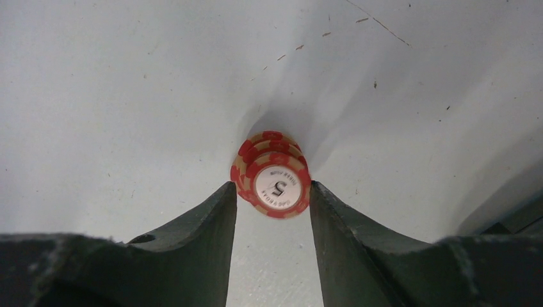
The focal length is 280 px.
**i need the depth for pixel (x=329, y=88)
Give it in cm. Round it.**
16 cm

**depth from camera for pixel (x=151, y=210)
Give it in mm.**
189 mm

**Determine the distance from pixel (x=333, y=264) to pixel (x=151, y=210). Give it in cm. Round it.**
14 cm

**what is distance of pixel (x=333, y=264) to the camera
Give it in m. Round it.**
0.09 m

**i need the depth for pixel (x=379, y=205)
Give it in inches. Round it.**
7 in

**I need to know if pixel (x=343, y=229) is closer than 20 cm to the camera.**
Yes

